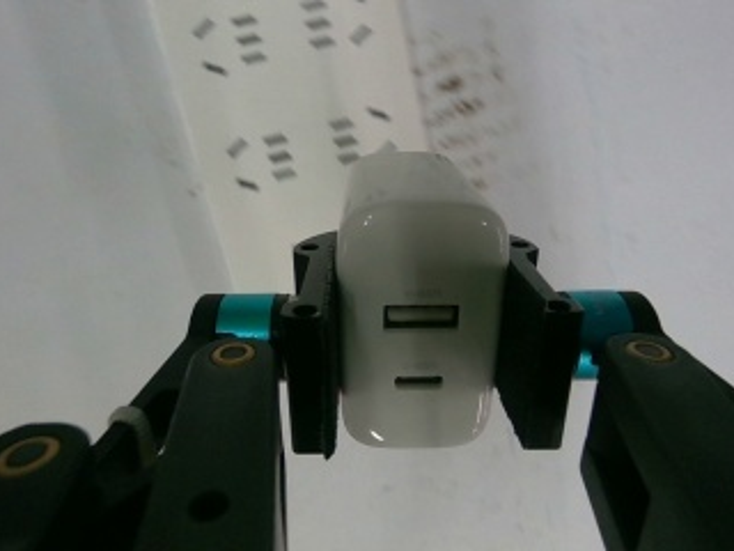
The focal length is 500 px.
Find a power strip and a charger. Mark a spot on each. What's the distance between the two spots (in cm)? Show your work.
Power strip: at (278, 104), depth ≈ 18.1 cm
Charger: at (423, 334), depth ≈ 9.6 cm
Gap across the image ≈ 8.4 cm
Depth gap = 18.1 - 9.6 = 8.5 cm
Distance = sqrt(gap across the image^2 + depth gap^2) = sqrt(8.4^2 + 8.5^2) = 12.0 cm
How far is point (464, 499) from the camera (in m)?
0.256
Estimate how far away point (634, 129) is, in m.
0.225
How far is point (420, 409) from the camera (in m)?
0.101
